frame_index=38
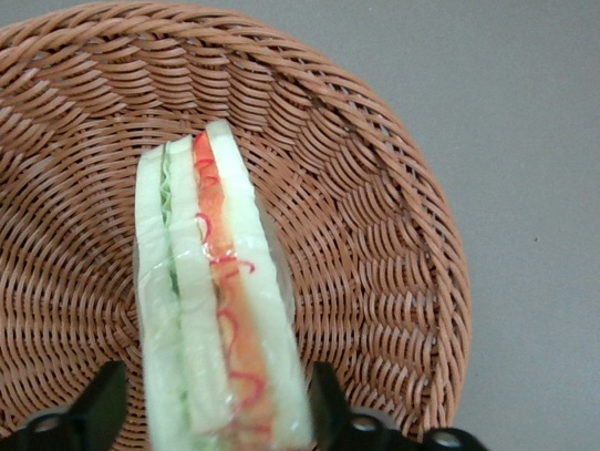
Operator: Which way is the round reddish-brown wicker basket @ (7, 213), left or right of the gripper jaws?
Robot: left
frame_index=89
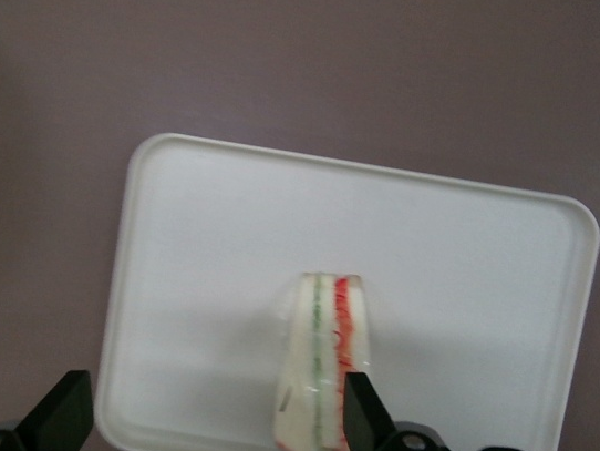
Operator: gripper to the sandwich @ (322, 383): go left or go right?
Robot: right
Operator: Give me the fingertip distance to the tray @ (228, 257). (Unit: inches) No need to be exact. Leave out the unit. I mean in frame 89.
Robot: 8
